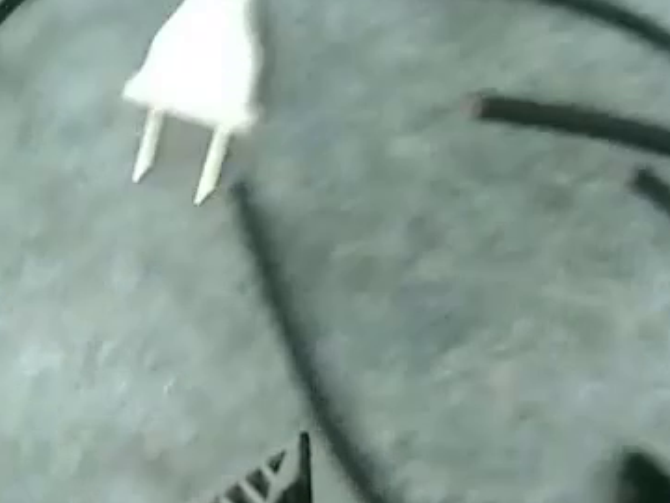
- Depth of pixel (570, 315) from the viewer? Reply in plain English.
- Maybe 154 millimeters.
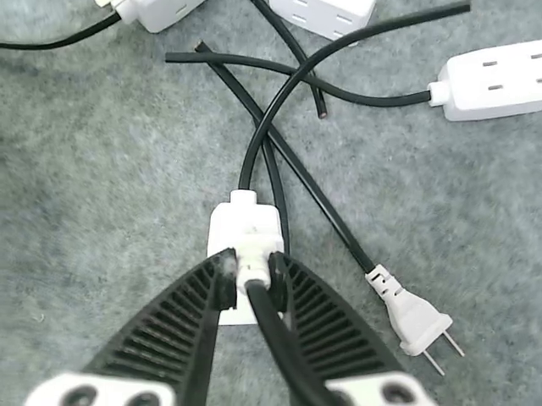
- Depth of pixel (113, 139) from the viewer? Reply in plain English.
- Maybe 183 millimeters.
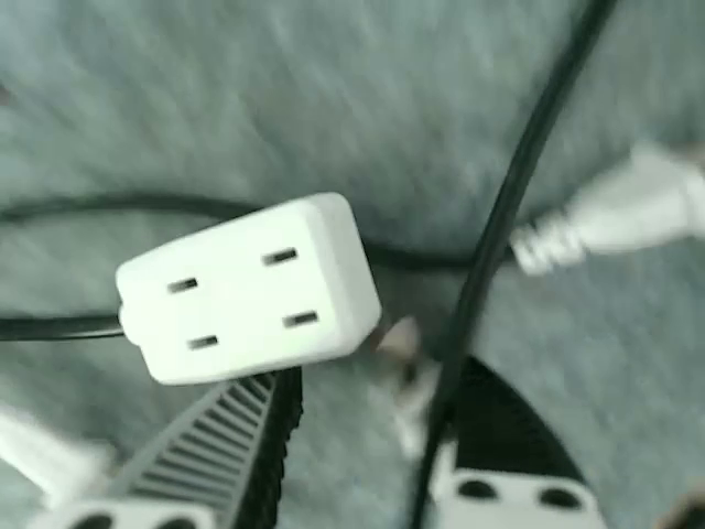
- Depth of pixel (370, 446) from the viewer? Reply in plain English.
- Maybe 121 millimeters.
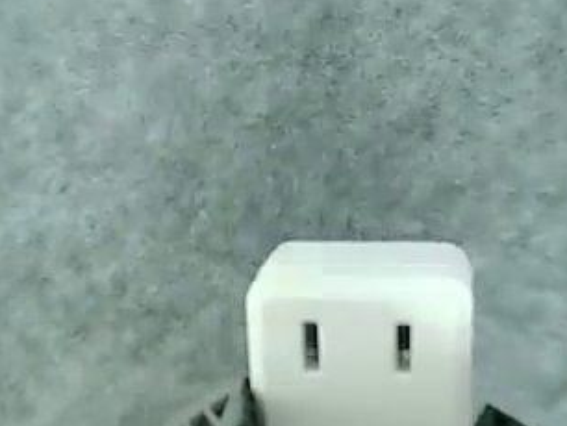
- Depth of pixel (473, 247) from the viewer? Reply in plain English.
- Maybe 209 millimeters.
